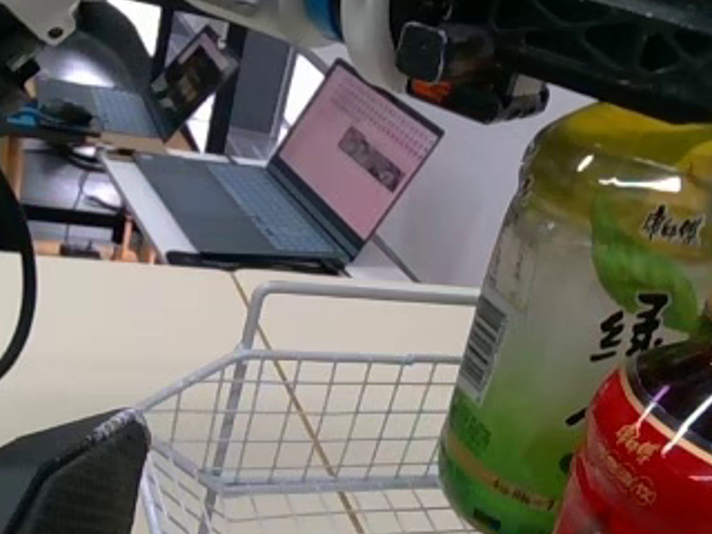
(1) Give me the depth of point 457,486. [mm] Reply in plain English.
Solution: The z-distance from the camera to point 457,486 is 273 millimetres.
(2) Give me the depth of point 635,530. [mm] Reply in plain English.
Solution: The z-distance from the camera to point 635,530 is 173 millimetres.
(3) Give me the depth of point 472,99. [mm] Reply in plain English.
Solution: The z-distance from the camera to point 472,99 is 243 millimetres.
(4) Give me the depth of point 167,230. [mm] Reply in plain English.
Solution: The z-distance from the camera to point 167,230 is 1098 millimetres.
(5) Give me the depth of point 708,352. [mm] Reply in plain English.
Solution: The z-distance from the camera to point 708,352 is 177 millimetres.
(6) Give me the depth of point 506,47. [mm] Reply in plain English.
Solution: The z-distance from the camera to point 506,47 is 228 millimetres.
